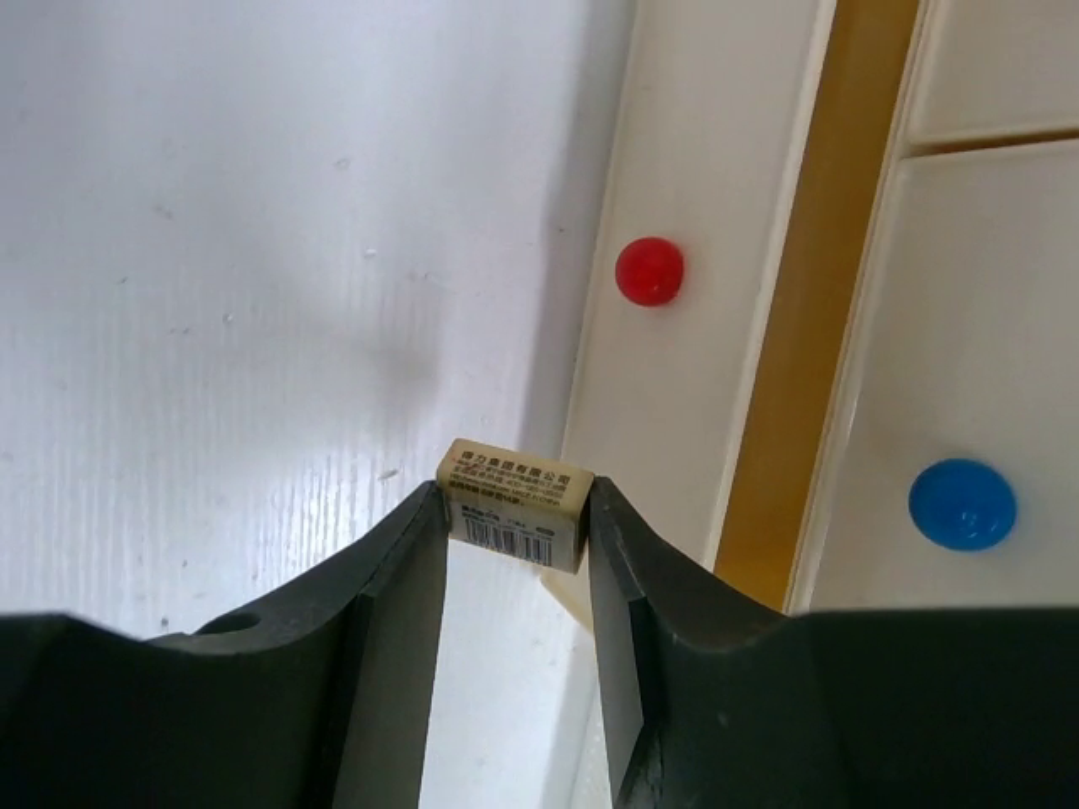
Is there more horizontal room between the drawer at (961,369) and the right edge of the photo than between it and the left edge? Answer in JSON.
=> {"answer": "no"}
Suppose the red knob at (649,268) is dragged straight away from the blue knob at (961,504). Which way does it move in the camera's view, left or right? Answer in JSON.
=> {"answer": "left"}
